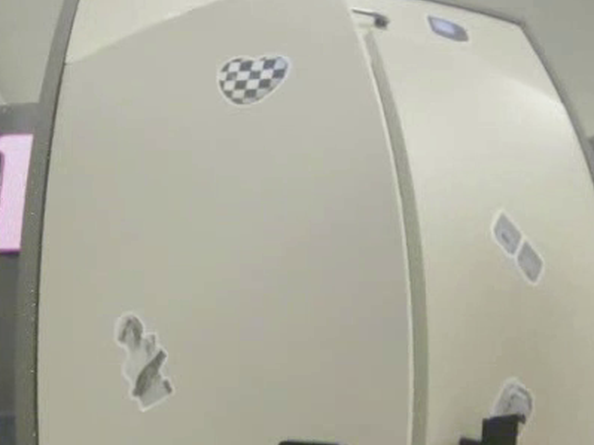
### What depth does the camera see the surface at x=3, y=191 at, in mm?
915 mm

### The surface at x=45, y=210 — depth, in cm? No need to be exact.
36 cm

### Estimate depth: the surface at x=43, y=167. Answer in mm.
365 mm

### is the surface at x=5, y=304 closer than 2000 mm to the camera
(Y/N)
Y

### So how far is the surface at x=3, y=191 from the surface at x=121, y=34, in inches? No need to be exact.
26 in

